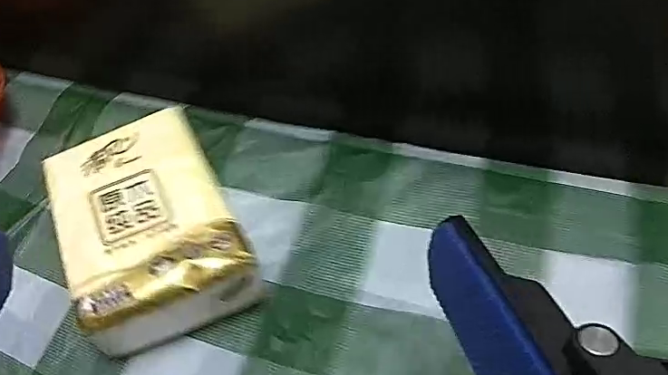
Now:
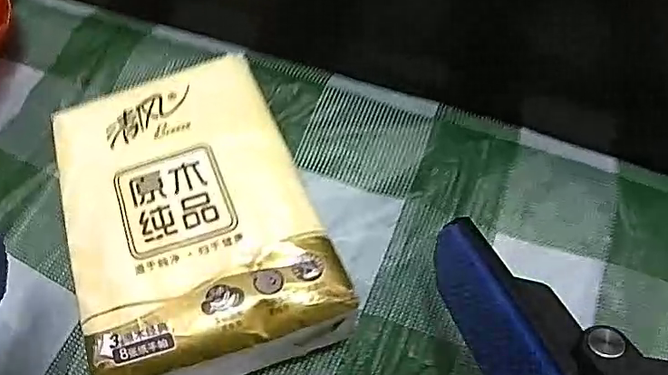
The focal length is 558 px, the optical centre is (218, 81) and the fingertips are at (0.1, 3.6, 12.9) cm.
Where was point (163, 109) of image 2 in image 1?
[121, 148]
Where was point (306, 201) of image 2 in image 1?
[222, 202]
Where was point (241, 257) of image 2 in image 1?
[175, 238]
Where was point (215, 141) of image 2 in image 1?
[157, 166]
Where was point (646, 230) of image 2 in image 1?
[512, 208]
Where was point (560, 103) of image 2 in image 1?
[426, 119]
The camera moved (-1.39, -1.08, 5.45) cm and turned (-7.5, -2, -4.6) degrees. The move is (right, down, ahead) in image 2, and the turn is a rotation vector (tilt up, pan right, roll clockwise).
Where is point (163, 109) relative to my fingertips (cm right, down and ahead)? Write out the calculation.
In image 1: (121, 148)
Lens distortion: small
Corrected for the turn = (121, 148) rotated by (7.5, 2, 4.6) degrees = (139, 67)
Parallax in y = 67 − 109 = -42 px
Pixels from centre = 67 − 81 = -14 px
Depth = (focal length × move down − pixels from centre × move ahead) / parallax = (558 × (-1.08) − (-14) × 5.45) / (-42) = (-602.64 − (-76.3)) / (-42) = -526.34 / (-42) = 12.5 cm
Right of the camera = (x − centre x) × depth / focal length = (163 − 218) × 12.5 / 558 = -1.2 cm
Down from the camera = (y − centre y) × depth / focal length = (109 − 81) × 12.5 / 558 = 0.6 cm
Offset = (right, down, depth) − fingertips = (-1.2, 0.6, 12.5) − (0.1, 3.6, 12.9) = (-1.3, -3.0, -0.4) cm
Between the fingers? no
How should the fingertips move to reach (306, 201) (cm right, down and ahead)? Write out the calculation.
In image 1: (222, 202)
Lens distortion: small
Corrected for the turn = (222, 202) rotated by (7.5, 2, 4.6) degrees = (235, 128)
Parallax in y = 128 − 201 = -73 px
Pixels from centre = 128 − 81 = 47 px
Depth = (focal length × move down − pixels from centre × move ahead) / parallax = (558 × (-1.08) − 47 × 5.45) / (-73) = (-602.64 − 256.15) / (-73) = -858.79 / (-73) = 11.8 cm
Right of the camera = (x − centre x) × depth / focal length = (306 − 218) × 11.8 / 558 = 1.9 cm
Down from the camera = (y − centre y) × depth / focal length = (201 − 81) × 11.8 / 558 = 2.5 cm
Offset = (right, down, depth) − fingertips = (1.9, 2.5, 11.8) − (0.1, 3.6, 12.9) = (1.8, -1.1, -1.1) cm
Between the fingers? maybe
